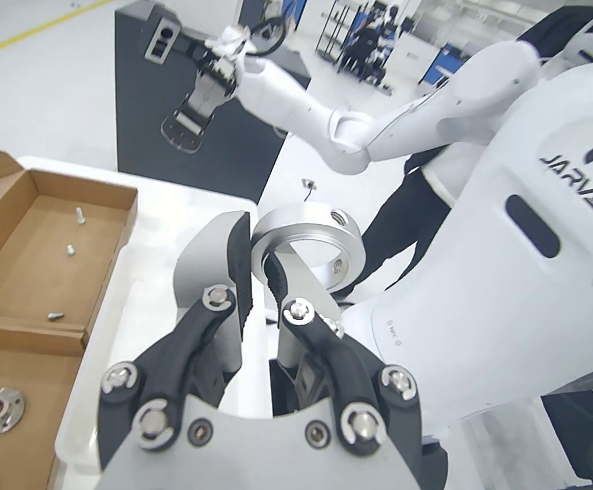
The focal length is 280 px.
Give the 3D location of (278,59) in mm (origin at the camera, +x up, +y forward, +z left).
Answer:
(735, 1068, 68)

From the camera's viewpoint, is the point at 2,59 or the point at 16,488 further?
the point at 2,59

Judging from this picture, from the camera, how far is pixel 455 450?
4.465ft

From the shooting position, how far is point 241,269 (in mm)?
113

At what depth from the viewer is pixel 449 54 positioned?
18.171ft

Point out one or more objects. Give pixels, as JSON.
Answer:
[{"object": "silver collar ring", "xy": [306, 237]}]

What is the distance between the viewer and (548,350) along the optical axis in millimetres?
270

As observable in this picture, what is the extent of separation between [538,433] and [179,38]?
2447 millimetres

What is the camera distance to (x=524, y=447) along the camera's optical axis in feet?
5.029

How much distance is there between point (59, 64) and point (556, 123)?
3271 mm

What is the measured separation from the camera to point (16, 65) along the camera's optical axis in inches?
71.47

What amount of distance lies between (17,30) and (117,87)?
2792 millimetres

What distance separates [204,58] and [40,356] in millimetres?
521

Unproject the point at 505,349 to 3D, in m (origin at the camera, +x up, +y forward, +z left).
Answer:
(-0.107, 0.303, -0.215)

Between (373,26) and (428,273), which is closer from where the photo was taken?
(428,273)

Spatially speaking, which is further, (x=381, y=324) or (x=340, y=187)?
(x=340, y=187)

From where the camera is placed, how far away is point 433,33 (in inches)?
233.48

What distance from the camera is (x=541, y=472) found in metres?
1.454
